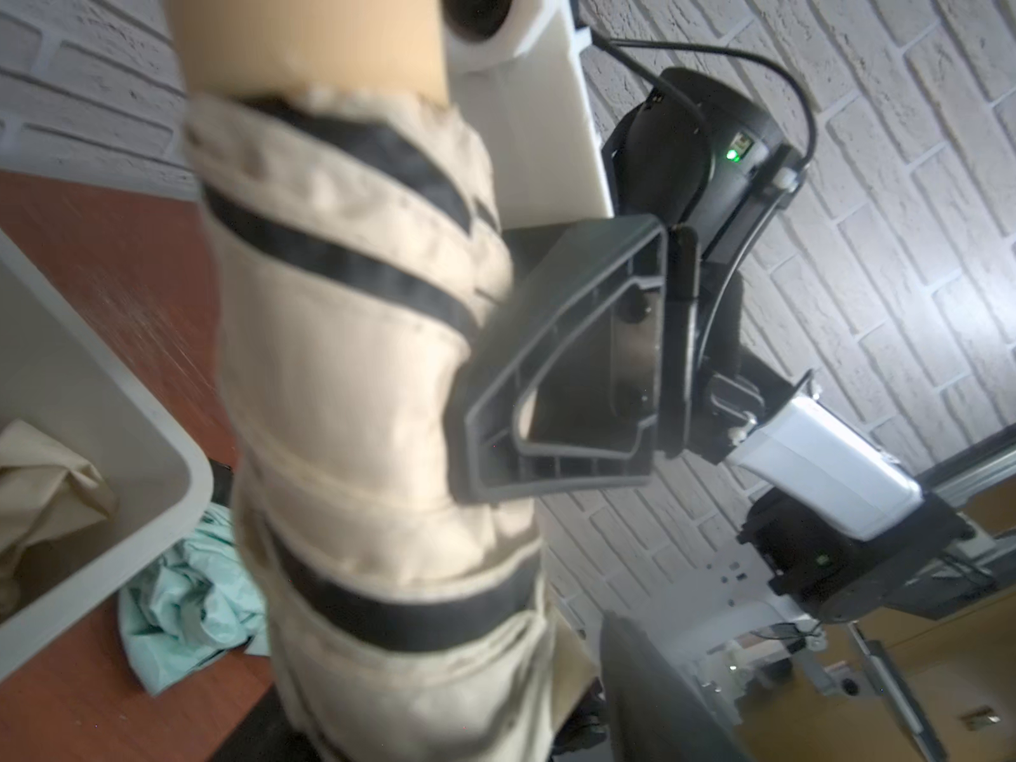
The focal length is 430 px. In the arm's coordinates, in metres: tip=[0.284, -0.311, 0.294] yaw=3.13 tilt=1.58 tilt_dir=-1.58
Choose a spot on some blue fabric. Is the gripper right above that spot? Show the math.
Blue fabric: pixel (189, 607)
Where the gripper would land: below the picture
Error right in the picture ≈ -0.021 m
Error up in the picture ≈ 0.120 m
Picture right, in the arm's axes = (cos(yaw), sin(yaw)) = (cos(3.13), sin(3.13)) = (-1.000, 0.012)
Picture up, in the arm's axes = (-sin(yaw), cos(yaw)) = (-0.012, -1.000)
Move = error right × picture right + error up × picture up = -0.021 × (-1.000, 0.012) + 0.120 × (-0.012, -1.000) = (0.020, -0.120) m
Target = tip + move = (0.284, -0.311) + (0.020, -0.120) = (0.304, -0.431) m
Length of the move = √(0.020² + (-0.120)²) = 0.122 m
Lined up (within 0.02 m)? 0.122 ≥ 0.02, so no
